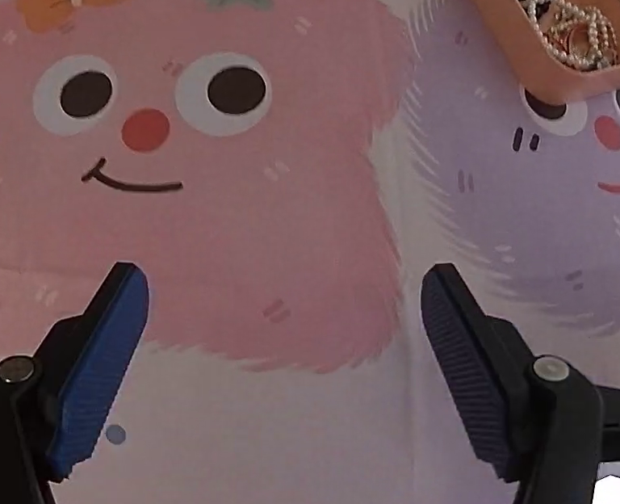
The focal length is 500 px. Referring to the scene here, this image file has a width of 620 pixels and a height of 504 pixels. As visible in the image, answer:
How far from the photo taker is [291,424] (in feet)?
0.931

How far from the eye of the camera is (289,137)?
32.9 cm

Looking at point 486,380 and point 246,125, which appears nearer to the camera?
point 486,380

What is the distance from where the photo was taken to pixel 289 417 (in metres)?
0.284

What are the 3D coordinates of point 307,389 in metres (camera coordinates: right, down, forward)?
(-0.001, 0.083, 0.290)

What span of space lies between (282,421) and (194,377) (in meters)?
0.057

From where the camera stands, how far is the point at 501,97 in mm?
356

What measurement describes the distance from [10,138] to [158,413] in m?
0.218

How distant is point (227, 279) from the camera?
0.302 metres

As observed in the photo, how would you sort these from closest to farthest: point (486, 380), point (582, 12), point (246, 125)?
point (486, 380)
point (246, 125)
point (582, 12)

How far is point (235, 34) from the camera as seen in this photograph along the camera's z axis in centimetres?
34.7

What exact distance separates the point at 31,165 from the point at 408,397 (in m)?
0.292

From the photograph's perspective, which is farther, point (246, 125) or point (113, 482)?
point (246, 125)

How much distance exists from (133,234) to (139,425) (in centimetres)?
12.0

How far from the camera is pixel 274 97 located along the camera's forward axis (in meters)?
0.336

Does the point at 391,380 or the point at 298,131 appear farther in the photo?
the point at 298,131

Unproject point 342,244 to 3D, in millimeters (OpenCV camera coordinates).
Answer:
(21, -5, 315)

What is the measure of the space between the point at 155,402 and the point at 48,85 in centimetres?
24.1

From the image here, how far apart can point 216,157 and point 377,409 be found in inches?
7.55

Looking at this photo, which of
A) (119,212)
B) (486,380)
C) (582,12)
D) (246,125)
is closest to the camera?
(486,380)

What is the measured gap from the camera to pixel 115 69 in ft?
1.080

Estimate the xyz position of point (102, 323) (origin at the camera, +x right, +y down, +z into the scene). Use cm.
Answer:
(-4.1, 1.6, 9.3)

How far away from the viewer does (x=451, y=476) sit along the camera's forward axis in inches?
11.16
